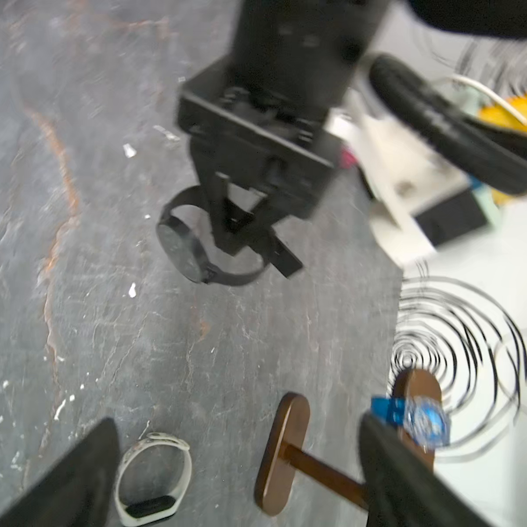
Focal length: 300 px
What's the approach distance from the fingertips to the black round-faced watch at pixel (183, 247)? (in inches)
3.8 in.
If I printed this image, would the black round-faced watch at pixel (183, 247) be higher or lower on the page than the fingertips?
Higher.
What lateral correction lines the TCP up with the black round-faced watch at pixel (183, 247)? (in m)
0.035 m to the left.
